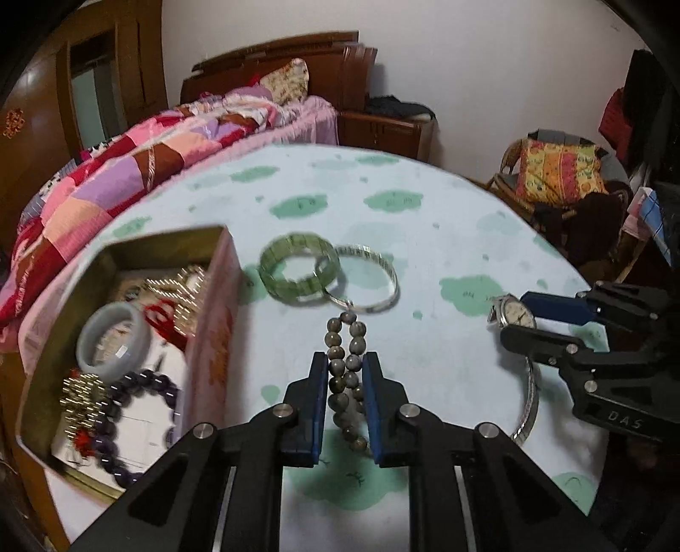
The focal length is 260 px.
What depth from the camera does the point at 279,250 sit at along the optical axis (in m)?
0.213

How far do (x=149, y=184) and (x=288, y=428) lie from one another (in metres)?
0.935

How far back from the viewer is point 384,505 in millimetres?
97

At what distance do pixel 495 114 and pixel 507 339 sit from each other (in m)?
1.833

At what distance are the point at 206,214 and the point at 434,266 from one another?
0.254 meters

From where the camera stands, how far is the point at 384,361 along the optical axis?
0.518 ft

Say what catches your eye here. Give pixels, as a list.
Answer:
- dark purple bead bracelet (140, 382)
- green segmented stone bracelet (298, 272)
- grey-brown round-bead bracelet (347, 365)
- pale grey-white jade bangle (113, 340)
- thin silver metal bangle (383, 293)

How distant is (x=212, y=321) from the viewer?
0.135 metres

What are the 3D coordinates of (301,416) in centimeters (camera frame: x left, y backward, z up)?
(1.3, -7.9, -4.1)

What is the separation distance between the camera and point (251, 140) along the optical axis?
0.965 m

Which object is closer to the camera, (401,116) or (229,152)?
(229,152)

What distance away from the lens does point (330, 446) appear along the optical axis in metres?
0.121

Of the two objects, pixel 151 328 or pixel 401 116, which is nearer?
pixel 151 328

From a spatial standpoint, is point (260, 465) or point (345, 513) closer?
point (260, 465)

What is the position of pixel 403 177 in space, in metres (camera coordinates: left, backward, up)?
(-0.081, -0.322, 0.156)

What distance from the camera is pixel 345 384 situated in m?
0.121

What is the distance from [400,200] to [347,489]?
281 millimetres

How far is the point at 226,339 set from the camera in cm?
15.4
